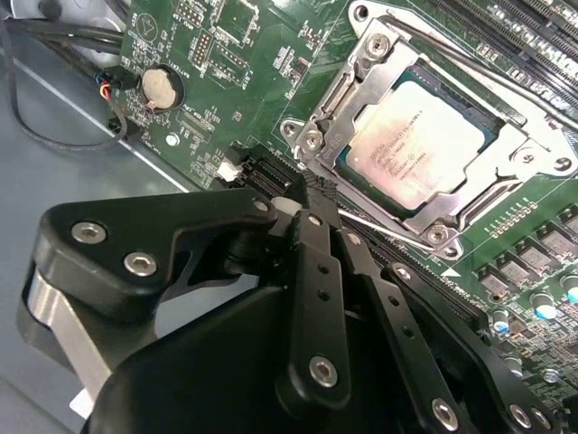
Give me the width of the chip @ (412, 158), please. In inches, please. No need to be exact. around 2 in
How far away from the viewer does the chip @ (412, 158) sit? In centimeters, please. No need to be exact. around 14 cm
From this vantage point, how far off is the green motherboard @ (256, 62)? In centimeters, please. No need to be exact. around 16 cm
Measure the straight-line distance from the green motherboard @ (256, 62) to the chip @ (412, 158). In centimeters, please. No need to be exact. around 8 cm
